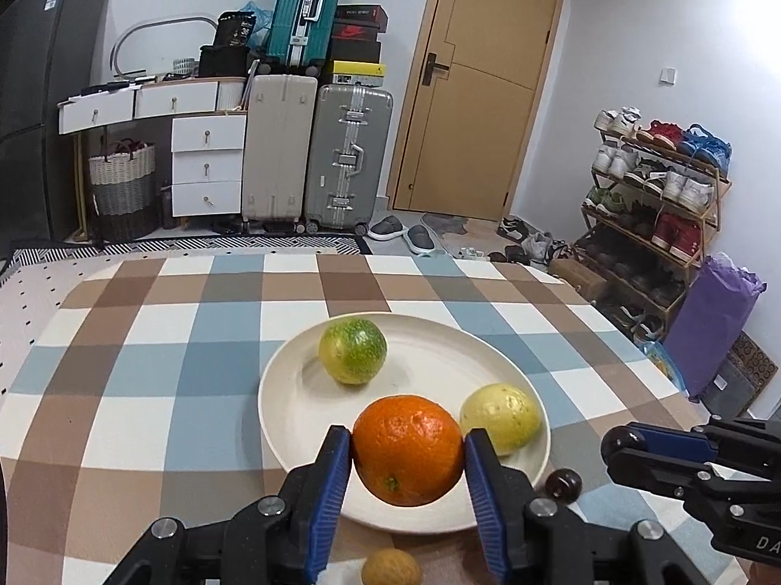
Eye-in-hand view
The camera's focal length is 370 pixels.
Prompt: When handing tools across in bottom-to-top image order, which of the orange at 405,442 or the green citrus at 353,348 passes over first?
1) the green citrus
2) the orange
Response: 2) the orange

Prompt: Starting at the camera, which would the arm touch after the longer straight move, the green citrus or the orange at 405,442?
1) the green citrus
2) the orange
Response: 1) the green citrus

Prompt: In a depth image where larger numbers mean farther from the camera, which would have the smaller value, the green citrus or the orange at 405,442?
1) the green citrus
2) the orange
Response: 2) the orange

